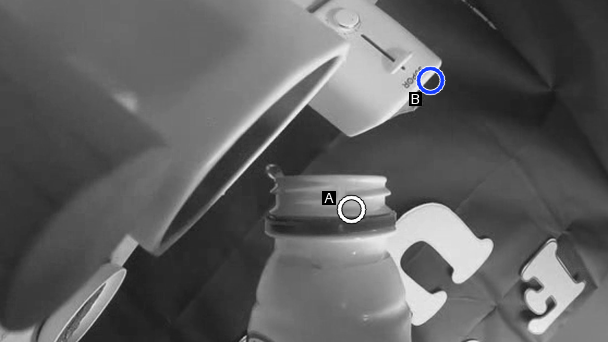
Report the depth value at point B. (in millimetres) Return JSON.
{"estimate_mm": 840}
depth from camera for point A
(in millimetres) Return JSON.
{"estimate_mm": 93}
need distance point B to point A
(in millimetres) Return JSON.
{"estimate_mm": 854}
